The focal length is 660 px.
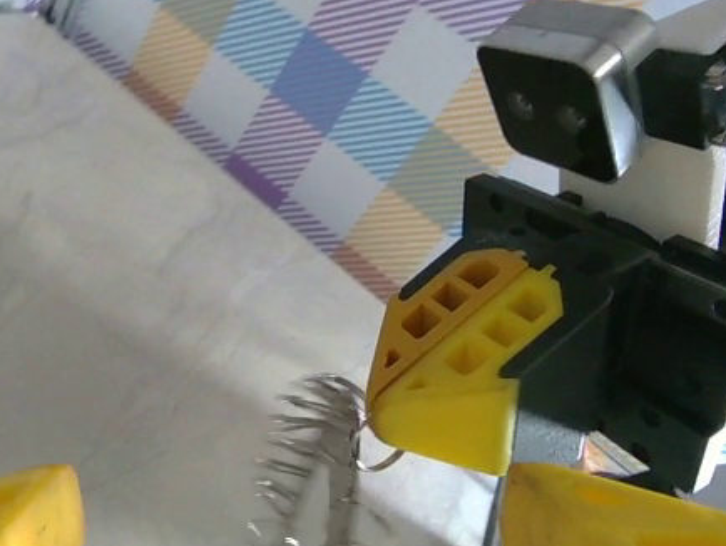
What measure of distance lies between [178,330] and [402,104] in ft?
1.21

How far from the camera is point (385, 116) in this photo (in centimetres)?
73.2

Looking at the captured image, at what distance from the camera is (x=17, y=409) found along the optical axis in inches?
14.65

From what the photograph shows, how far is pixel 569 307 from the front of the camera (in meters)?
0.18

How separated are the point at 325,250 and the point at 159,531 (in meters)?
0.48

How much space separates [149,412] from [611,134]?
353mm

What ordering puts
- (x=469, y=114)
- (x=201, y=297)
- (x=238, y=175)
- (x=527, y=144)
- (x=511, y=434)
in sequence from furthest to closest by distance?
1. (x=238, y=175)
2. (x=469, y=114)
3. (x=201, y=297)
4. (x=527, y=144)
5. (x=511, y=434)

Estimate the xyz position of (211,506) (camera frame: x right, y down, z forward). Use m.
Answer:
(-0.096, 0.147, 0.409)

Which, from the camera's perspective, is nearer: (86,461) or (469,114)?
(86,461)

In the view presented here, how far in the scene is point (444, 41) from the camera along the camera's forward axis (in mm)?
686

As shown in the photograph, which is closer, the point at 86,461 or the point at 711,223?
the point at 711,223

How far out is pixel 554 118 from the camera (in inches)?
7.27

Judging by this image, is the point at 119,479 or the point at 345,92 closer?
the point at 119,479

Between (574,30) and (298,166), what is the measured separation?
2.067 ft

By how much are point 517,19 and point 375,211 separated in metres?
0.59

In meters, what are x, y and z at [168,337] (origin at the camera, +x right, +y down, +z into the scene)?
(-0.149, 0.049, 0.489)

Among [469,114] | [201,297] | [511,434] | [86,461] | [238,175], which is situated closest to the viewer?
[511,434]

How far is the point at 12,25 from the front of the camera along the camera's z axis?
0.68 metres

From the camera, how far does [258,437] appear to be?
1.554 ft

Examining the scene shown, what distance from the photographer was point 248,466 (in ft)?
1.47

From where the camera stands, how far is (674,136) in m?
0.17

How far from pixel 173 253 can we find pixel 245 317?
0.09m

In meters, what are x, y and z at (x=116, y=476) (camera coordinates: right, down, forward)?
(-0.148, 0.122, 0.382)
